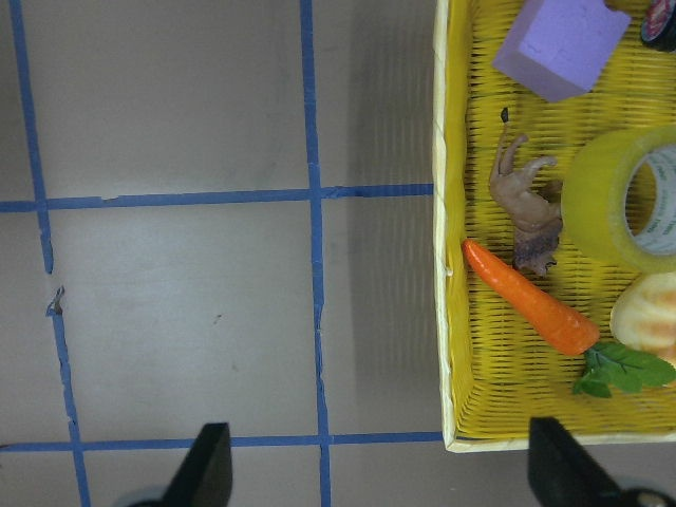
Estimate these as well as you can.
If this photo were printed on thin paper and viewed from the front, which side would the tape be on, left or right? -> right
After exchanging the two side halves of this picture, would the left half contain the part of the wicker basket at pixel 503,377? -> yes
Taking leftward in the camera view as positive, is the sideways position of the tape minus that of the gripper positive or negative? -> negative
